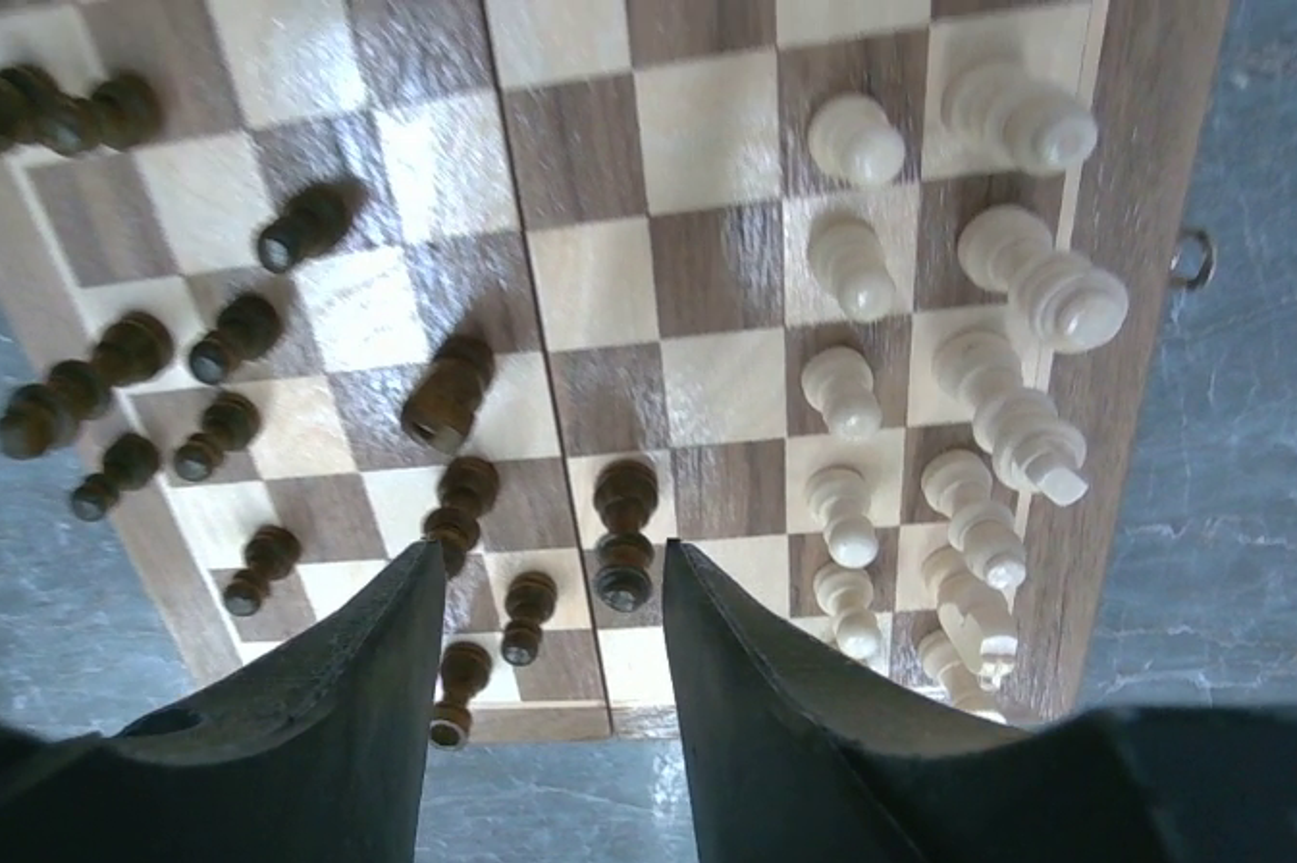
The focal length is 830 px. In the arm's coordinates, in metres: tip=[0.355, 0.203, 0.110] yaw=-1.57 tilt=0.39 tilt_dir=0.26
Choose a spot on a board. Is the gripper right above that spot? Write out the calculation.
Board: pixel (569, 135)
Spot straight below the gripper: (584, 393)
Offset right in the image ≈ -0.003 m
Offset up in the image ≈ 0.063 m
Image right, in the arm's axes = (cos(yaw), sin(yaw)) = (cos(-1.57), sin(-1.57)) = (0.001, -1.000)
Image up, in the arm's axes = (-sin(yaw), cos(yaw)) = (1.000, 0.001)
Move = offset right × image right + offset up × image up = -0.003 × (0.001, -1.000) + 0.063 × (1.000, 0.001) = (0.063, 0.003) m
Target = tip + move = (0.355, 0.203) + (0.063, 0.003) = (0.418, 0.206) m
Distance to move = √(0.063² + 0.003²) = 0.063 m
Lined up (within 0.02 m)? 0.063 ≥ 0.02, so no
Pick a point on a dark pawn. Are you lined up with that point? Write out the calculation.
Dark pawn: pixel (132, 461)
Spot straight below the gripper: (584, 393)
Offset right in the image ≈ -0.125 m
Offset up in the image ≈ -0.022 m
Image right, in the arm's axes = (cos(yaw), sin(yaw)) = (cos(-1.57), sin(-1.57)) = (0.001, -1.000)
Image up, in the arm's axes = (-sin(yaw), cos(yaw)) = (1.000, 0.001)
Move = offset right × image right + offset up × image up = -0.125 × (0.001, -1.000) + (-0.022) × (1.000, 0.001) = (-0.022, 0.125) m
Target = tip + move = (0.355, 0.203) + (-0.022, 0.125) = (0.333, 0.328) m
Distance to move = √((-0.022)² + 0.125²) = 0.127 m
Lined up (within 0.02 m)? 0.127 ≥ 0.02, so no
